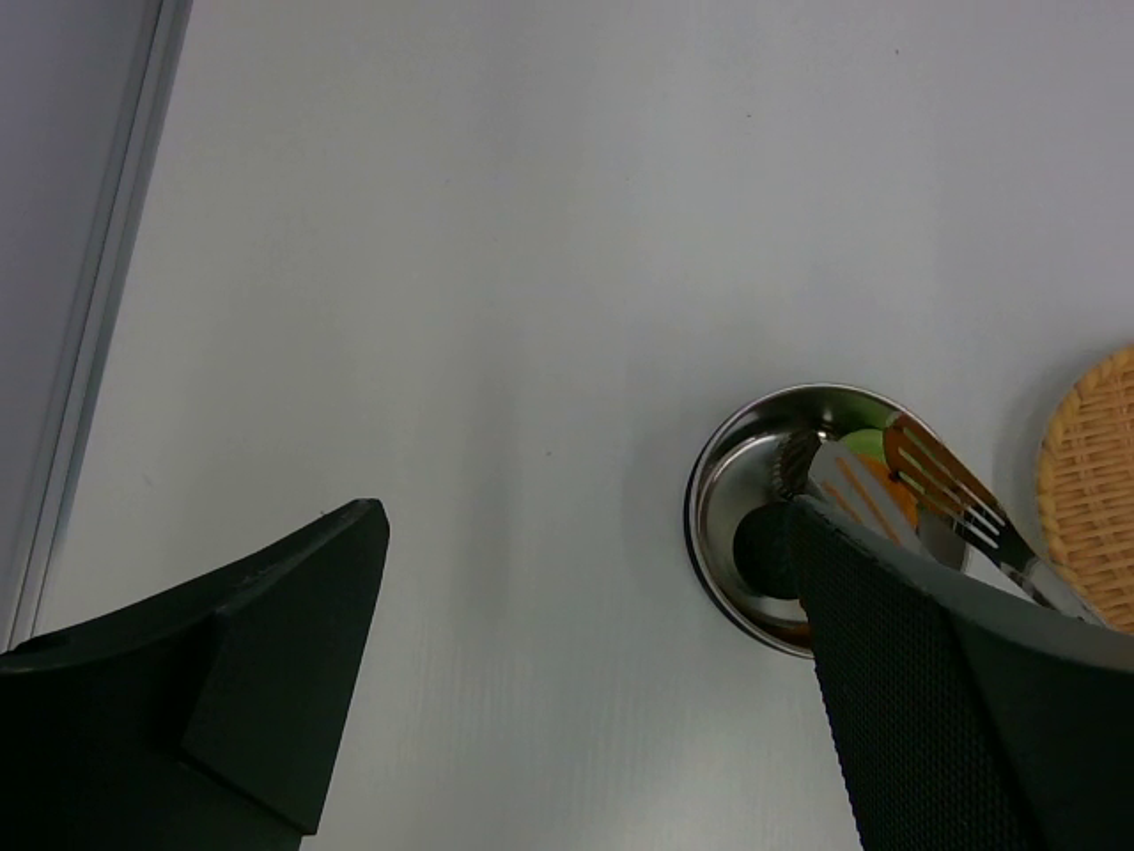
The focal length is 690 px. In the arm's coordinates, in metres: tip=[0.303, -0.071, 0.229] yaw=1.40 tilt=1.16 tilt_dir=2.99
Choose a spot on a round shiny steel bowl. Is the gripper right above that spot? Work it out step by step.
Round shiny steel bowl: at (730, 483)
Spot straight below the gripper: (609, 581)
Gap right in the picture: about 0.062 m
Gap up in the picture: about 0.048 m
Picture right, in the arm's axes = (cos(yaw), sin(yaw)) = (cos(1.40), sin(1.40)) = (0.170, 0.985)
Picture up, in the arm's axes = (-sin(yaw), cos(yaw)) = (-0.985, 0.170)
Move = gap right * picture right + gap up * picture up = 0.062 * (0.170, 0.985) + 0.048 * (-0.985, 0.170) = (-0.037, 0.069) m
New position = tip + move = (0.303, -0.071) + (-0.037, 0.069) = (0.266, -0.002) m
Distance to move = sqrt((-0.037)^2 + 0.069^2) = 0.078 m
Lined up (within 0.02 m)? 0.078 >= 0.02, so no
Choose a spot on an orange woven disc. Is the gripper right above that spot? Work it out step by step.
Orange woven disc: at (1085, 488)
Spot straight below the gripper: (609, 581)
Gap right in the picture: about 0.229 m
Gap up in the picture: about 0.041 m
Picture right, in the arm's axes = (cos(yaw), sin(yaw)) = (cos(1.40), sin(1.40)) = (0.170, 0.985)
Picture up, in the arm's axes = (-sin(yaw), cos(yaw)) = (-0.985, 0.170)
Move = gap right * picture right + gap up * picture up = 0.229 * (0.170, 0.985) + 0.041 * (-0.985, 0.170) = (-0.001, 0.233) m
New position = tip + move = (0.303, -0.071) + (-0.001, 0.233) = (0.302, 0.162) m
Distance to move = sqrt((-0.001)^2 + 0.233^2) = 0.233 m
Lined up (within 0.02 m)? 0.233 >= 0.02, so no
